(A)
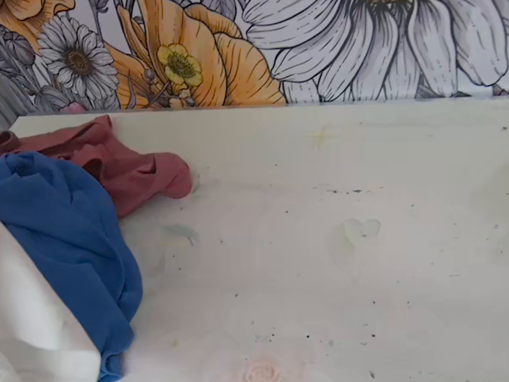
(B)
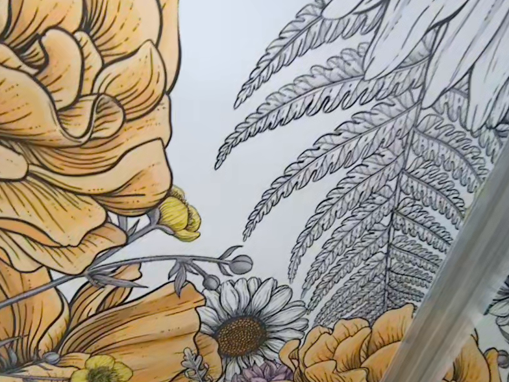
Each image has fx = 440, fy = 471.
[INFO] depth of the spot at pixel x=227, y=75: 31.4 cm
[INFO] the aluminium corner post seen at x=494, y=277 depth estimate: 41.6 cm
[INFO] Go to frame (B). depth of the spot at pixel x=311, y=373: 47.5 cm
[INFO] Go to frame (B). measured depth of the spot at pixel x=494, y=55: 35.9 cm
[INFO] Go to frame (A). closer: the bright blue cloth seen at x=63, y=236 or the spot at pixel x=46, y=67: The bright blue cloth seen at x=63, y=236
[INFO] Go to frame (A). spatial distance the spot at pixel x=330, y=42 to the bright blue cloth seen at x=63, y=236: 34.8 cm
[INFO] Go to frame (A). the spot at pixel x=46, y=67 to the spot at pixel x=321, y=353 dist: 59.8 cm
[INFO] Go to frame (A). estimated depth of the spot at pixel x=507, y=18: 45.7 cm
